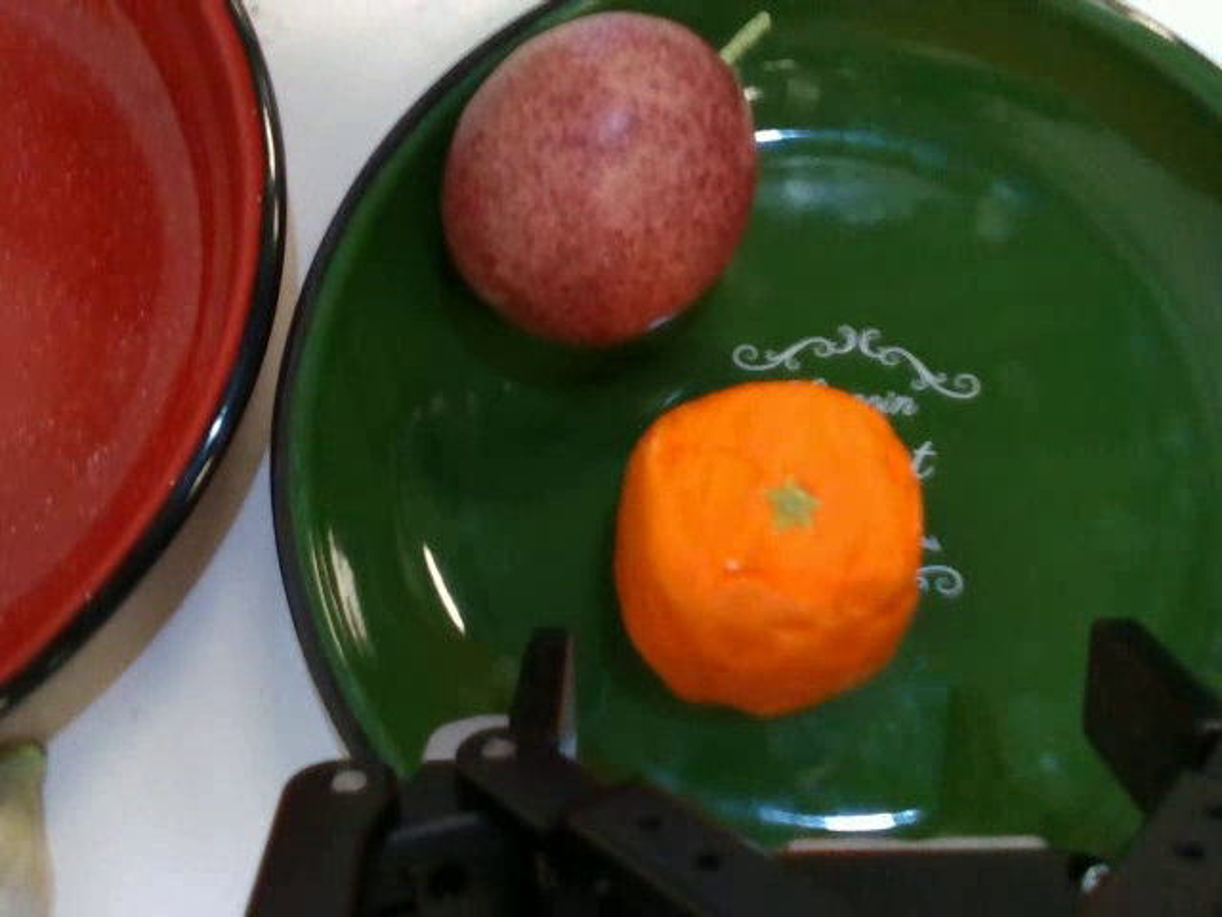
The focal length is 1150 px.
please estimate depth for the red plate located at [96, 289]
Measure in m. 0.271 meters
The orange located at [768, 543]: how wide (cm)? 5.6 centimeters
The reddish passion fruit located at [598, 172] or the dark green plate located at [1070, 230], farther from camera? the dark green plate
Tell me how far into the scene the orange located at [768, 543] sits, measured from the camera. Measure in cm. 20.1 centimeters
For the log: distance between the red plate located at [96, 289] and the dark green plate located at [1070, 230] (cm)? 22.4 centimeters
